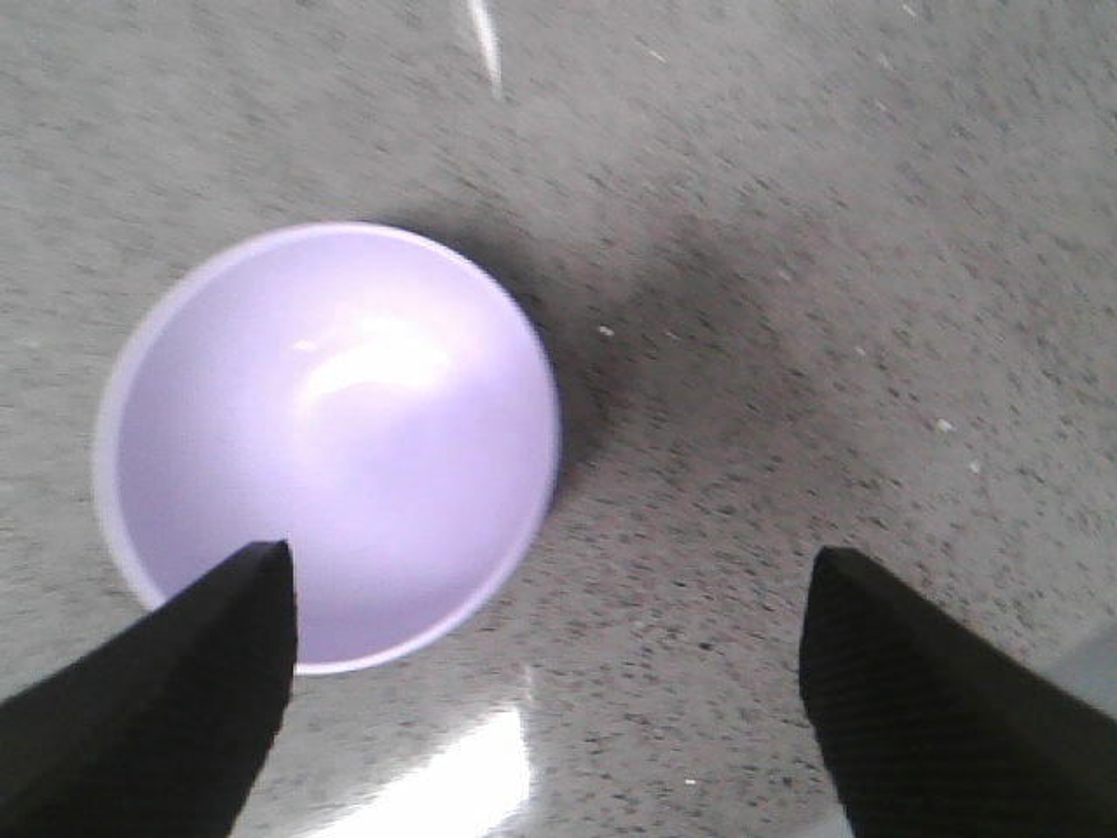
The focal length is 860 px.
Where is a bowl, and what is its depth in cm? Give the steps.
Location: (339, 393)
Opposite edges: (123, 352), (537, 530)
Size in pixels = √((537 - 123)² + (530 - 352)²) = 451 px
True size ≈ 13.2 cm
Distance from the camera = focal length · true size / size in pixels = 860 · 13.2 / 451 = 25.2 cm
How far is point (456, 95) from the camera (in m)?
0.300
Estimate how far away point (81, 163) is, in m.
0.296
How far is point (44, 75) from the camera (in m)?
0.302
